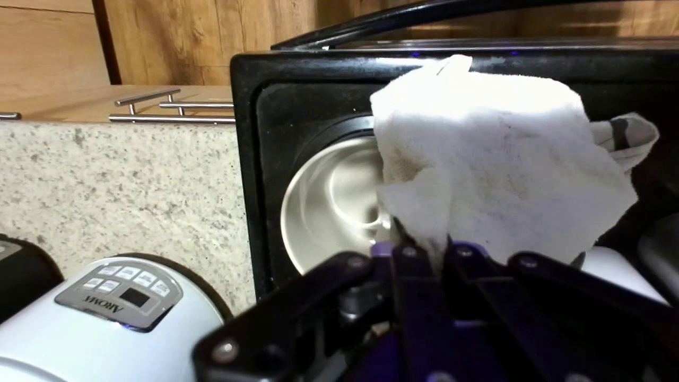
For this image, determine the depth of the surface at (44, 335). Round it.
I'd say 38 centimetres.

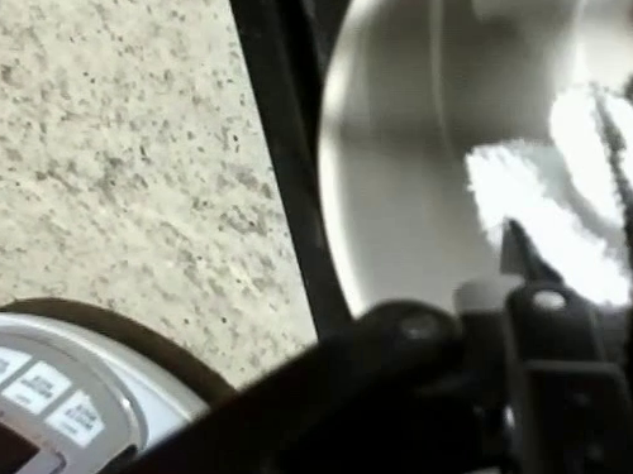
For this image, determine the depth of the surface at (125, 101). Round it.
I'd say 38 centimetres.

